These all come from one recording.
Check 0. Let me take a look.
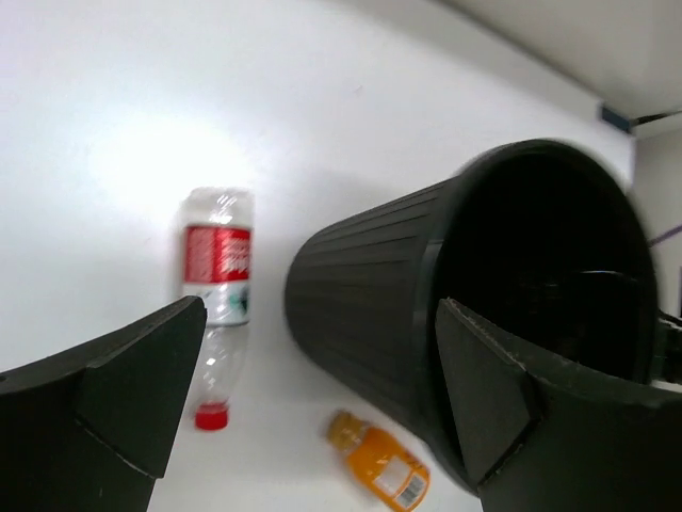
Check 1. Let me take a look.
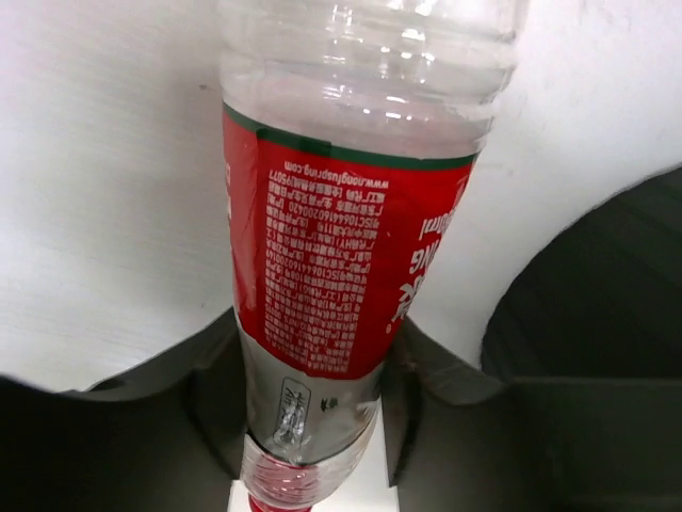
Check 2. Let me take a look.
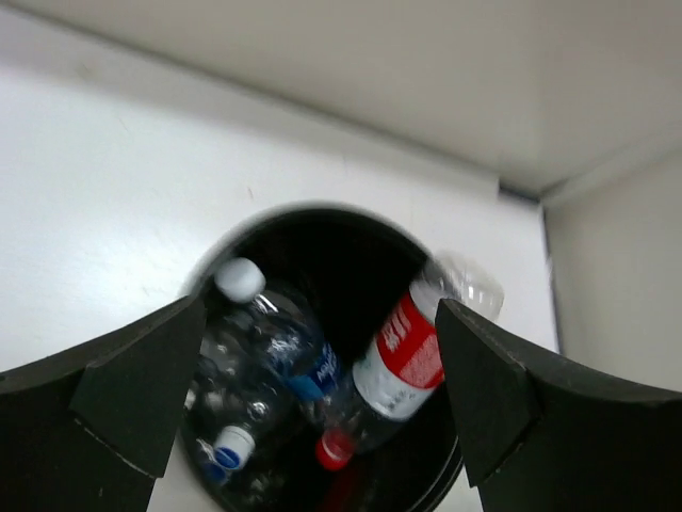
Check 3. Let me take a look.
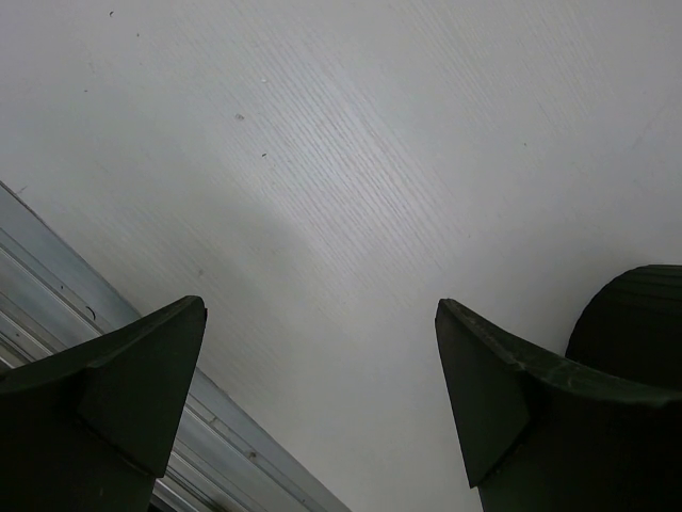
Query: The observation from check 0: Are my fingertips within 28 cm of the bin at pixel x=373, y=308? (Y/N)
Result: Y
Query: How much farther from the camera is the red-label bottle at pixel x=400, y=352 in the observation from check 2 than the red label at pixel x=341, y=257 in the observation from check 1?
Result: 24.6 cm
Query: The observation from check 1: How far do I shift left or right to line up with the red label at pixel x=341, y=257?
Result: 0.7 cm to the right
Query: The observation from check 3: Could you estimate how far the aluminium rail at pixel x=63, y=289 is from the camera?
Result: 26.0 cm
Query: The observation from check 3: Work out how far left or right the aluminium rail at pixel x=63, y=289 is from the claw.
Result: 16.4 cm to the left
